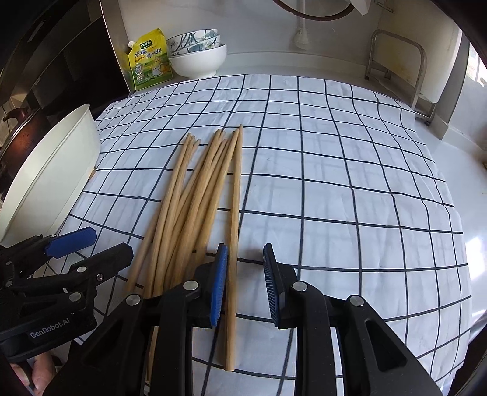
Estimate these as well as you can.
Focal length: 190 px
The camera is 12.5 cm above the countertop.
